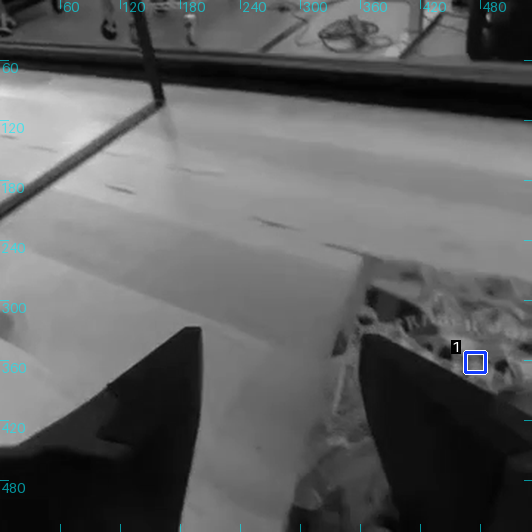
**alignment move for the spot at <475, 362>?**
Translate 2.4 in right and 0.9 in down.

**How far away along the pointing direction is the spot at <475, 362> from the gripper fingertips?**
Approx. 1.2 in.

